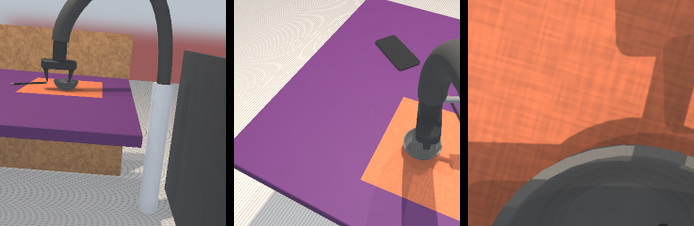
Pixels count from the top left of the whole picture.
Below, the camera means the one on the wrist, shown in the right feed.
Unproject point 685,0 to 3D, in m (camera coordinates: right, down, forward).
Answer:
(0.036, -0.038, 0.137)

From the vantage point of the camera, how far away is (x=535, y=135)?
0.15 meters

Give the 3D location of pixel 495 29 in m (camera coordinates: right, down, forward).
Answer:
(-0.030, -0.029, 0.140)

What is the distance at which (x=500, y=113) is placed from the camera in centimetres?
14.6

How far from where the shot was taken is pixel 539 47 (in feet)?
0.46

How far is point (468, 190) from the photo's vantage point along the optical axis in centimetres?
15.2

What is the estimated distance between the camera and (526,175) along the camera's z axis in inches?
5.94

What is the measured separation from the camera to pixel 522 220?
135 millimetres

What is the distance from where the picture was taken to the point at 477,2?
0.14 m

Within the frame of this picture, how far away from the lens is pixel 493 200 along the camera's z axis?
0.15 meters

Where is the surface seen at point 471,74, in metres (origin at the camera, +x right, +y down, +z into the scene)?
(-0.039, -0.014, 0.143)

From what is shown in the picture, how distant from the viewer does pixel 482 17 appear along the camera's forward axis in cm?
13.9
